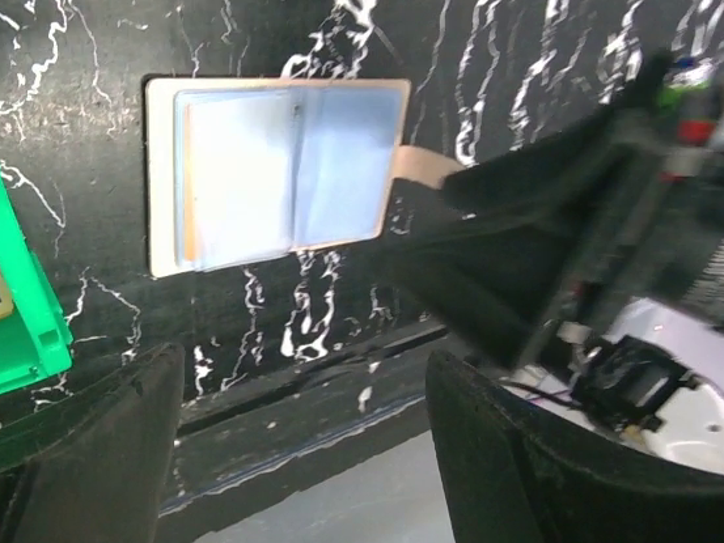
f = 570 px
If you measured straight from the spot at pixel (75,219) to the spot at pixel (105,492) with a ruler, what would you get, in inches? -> Roughly 8.2 in in a straight line.
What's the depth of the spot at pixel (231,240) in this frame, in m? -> 0.310 m from the camera.
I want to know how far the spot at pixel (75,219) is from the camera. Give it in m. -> 0.264 m from the camera.
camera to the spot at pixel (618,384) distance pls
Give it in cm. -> 51.1 cm from the camera.
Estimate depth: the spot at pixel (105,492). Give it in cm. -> The depth is 9.0 cm.
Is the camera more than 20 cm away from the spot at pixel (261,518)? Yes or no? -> yes
